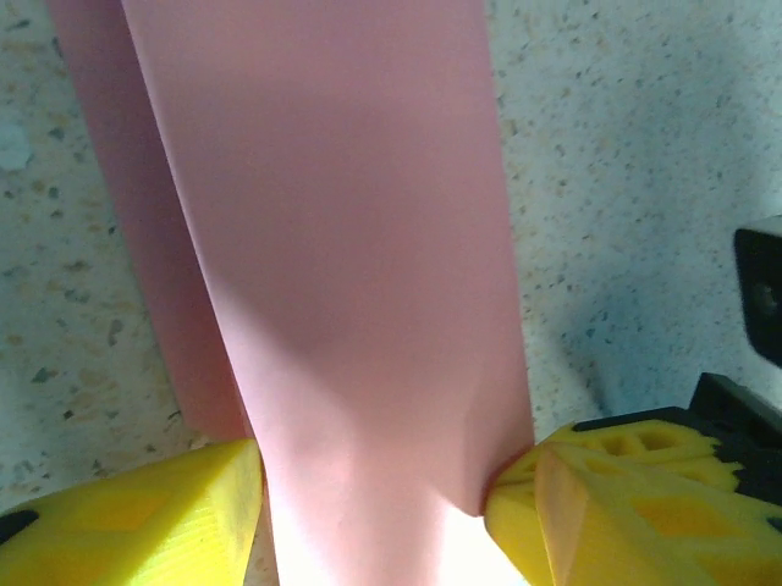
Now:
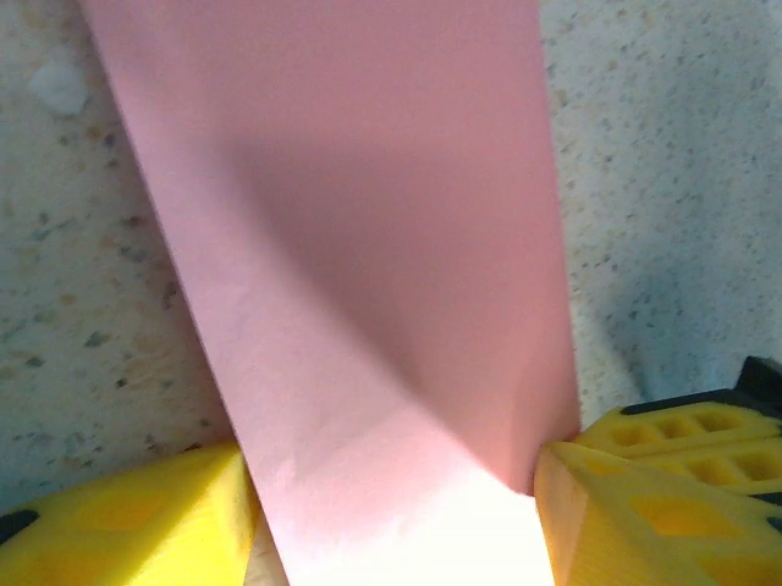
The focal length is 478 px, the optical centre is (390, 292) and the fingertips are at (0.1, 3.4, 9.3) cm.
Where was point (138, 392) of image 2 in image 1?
[85, 422]
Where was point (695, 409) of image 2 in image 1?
[639, 427]
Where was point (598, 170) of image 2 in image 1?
[551, 194]
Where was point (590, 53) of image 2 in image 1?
[542, 81]
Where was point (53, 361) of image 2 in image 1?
[3, 396]
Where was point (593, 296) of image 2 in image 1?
[547, 315]
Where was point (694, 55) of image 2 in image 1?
[654, 77]
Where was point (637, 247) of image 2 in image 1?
[593, 267]
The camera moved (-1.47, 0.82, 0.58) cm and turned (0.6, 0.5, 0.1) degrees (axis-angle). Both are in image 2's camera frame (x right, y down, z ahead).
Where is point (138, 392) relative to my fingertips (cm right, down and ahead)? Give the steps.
Match in image 1: (85, 422)
Lens distortion: small
With the camera's turn undone = (85, 422) rotated by (-0.6, -0.5, -0.1) degrees = (78, 429)
Parallax in x = 78 - 138 = -60 px
Pixels from centre = 78 - 390 = -312 px
Depth = (focal length * move right - pixels from centre * move ahead) / parallax = (478 * (-1.47) - (-312) * 0.58) / (-60) = (-702.66 - (-180.96)) / (-60) = -521.7 / (-60) = 8.7 cm
Right of the camera = (x - centre x) * depth / focal length = (138 - 390) * 8.7 / 478 = -4.6 cm
Down from the camera = (y - centre y) * depth / focal length = (392 - 292) * 8.7 / 478 = 1.8 cm
Offset = (right, down, depth) - fingertips = (-4.6, 1.8, 8.7) - (0.1, 3.4, 9.3) = (-4.7, -1.6, -0.6) cm
If I closed now, would that point be between the fingertips? maybe
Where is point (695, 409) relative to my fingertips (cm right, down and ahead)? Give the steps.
Match in image 1: (639, 427)
Lens distortion: small
With the camera's turn undone = (639, 427) rotated by (-0.6, -0.5, -0.1) degrees = (635, 431)
Parallax in x = 635 - 695 = -60 px
Pixels from centre = 635 - 390 = 245 px
Depth = (focal length * move right - pixels from centre * move ahead) / parallax = (478 * (-1.47) - 245 * 0.58) / (-60) = (-702.66 - 142.1) / (-60) = -844.76 / (-60) = 14.1 cm
Right of the camera = (x - centre x) * depth / focal length = (695 - 390) * 14.1 / 478 = 9.0 cm
Down from the camera = (y - centre y) * depth / focal length = (409 - 292) * 14.1 / 478 = 3.5 cm
Offset = (right, down, depth) - fingertips = (9.0, 3.5, 14.1) - (0.1, 3.4, 9.3) = (8.9, 0.1, 4.8) cm
If I closed now, would that point be between the fingertips? no
